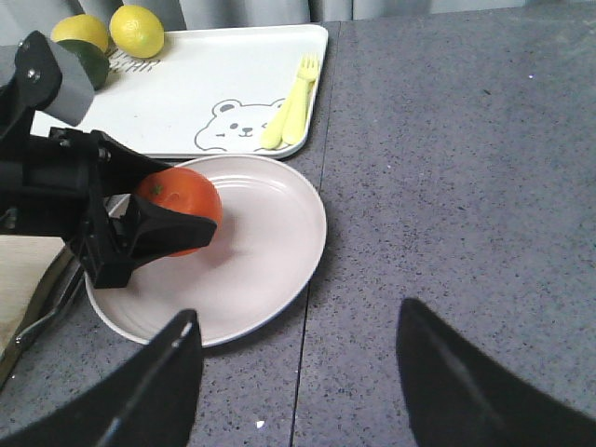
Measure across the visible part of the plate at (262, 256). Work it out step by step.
Physical size: about 19.0 cm
Opposite edges: (146, 343), (289, 168)
Size in pixels = sqrt((289 - 146)^2 + (343 - 168)^2) = 226 px
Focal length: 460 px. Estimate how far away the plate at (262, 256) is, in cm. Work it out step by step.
Depth = focal length * physical size / size in pixels = 460 * 19.0 / 226 = 38.7 cm
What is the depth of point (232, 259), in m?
0.386
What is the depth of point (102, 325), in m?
0.361
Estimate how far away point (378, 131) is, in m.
0.476
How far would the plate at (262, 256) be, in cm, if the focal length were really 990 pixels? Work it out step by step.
Depth = focal length * physical size / size in pixels = 990 * 19.0 / 226 = 83.2 cm
